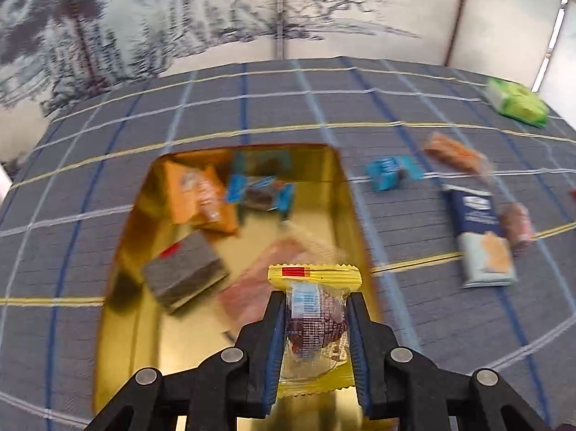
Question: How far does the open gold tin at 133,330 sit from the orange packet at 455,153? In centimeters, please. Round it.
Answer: 39 cm

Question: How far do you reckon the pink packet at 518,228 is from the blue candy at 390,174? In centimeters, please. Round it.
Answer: 15 cm

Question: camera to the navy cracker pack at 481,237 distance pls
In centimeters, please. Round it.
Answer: 24 cm

